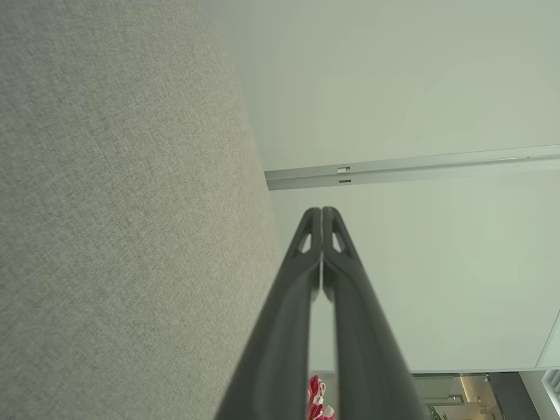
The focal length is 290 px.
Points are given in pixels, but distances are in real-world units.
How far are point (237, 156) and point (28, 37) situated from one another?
0.725 feet

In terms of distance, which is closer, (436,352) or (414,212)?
(414,212)

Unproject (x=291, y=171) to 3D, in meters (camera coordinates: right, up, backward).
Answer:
(0.033, 0.101, -0.750)

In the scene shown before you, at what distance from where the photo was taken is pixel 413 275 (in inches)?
33.34

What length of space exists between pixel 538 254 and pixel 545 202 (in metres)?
0.18

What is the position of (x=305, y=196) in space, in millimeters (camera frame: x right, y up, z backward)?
(73, 38, -792)

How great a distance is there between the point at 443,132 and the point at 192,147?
22.82 inches

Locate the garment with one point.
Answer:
[318, 399]

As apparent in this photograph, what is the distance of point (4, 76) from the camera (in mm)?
121

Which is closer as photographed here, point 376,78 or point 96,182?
point 96,182

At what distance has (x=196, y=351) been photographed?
24.0 centimetres

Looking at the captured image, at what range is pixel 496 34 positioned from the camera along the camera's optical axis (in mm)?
480

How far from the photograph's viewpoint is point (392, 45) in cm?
53.0

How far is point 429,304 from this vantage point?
2.943ft

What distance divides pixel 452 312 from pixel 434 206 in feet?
1.42

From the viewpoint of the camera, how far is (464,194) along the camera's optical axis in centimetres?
67.9

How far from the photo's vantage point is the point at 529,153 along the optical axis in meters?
0.58

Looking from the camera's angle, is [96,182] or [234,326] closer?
[96,182]
